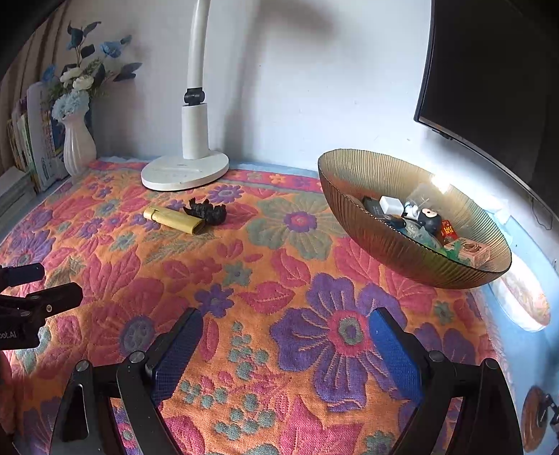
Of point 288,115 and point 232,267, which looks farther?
point 288,115

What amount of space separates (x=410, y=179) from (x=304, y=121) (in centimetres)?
21.7

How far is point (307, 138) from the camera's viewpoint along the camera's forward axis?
15.81 inches

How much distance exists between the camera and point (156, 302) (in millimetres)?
151

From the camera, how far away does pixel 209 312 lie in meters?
0.152

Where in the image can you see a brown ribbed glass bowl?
(389, 170)

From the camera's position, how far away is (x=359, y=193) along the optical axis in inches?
12.63

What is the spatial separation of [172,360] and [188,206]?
0.744 ft

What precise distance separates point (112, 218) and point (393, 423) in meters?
0.359

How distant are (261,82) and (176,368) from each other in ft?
1.428

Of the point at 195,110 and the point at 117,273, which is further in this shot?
the point at 195,110

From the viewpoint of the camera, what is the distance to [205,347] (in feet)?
0.420

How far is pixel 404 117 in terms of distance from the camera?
33.7 centimetres

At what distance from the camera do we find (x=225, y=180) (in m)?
0.334

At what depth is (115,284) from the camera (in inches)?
6.13

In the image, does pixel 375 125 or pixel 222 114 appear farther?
pixel 222 114

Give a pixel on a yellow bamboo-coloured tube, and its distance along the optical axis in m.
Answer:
[174,219], 0.225 m

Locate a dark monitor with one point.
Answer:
(497, 84)

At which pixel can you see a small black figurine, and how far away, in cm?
[207, 211], 23.0 cm

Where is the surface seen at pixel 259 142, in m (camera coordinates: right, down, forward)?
(-0.041, -0.172, 0.422)

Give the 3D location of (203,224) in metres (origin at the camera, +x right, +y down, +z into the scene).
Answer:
(-0.083, -0.004, 0.233)

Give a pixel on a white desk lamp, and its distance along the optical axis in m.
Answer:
[185,170], 0.327 m
